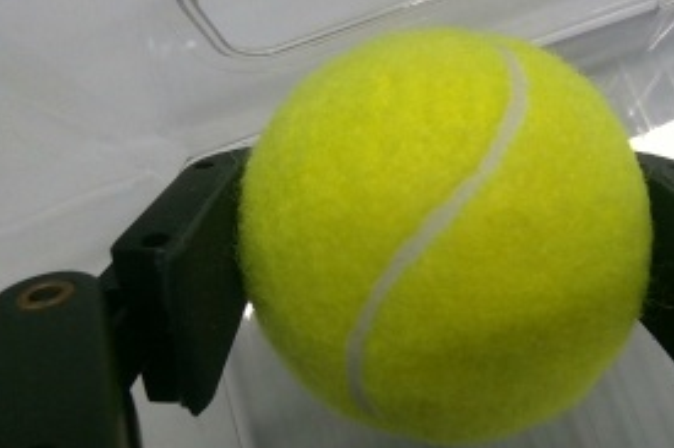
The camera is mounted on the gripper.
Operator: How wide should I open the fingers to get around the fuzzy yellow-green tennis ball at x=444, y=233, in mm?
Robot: 68 mm
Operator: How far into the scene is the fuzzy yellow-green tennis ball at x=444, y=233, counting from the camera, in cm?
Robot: 7.3 cm
